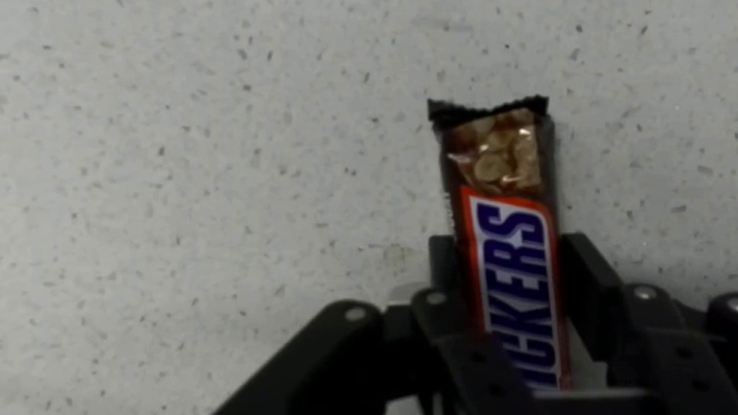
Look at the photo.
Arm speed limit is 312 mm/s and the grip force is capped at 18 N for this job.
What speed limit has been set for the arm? The arm's speed limit is 312 mm/s.
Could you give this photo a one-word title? Snack
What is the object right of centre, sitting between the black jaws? It is a wrapped Snickers bar.
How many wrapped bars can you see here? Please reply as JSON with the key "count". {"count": 1}
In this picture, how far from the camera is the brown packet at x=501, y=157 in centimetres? From the viewpoint of this photo, the brown packet at x=501, y=157 is 16 cm away.
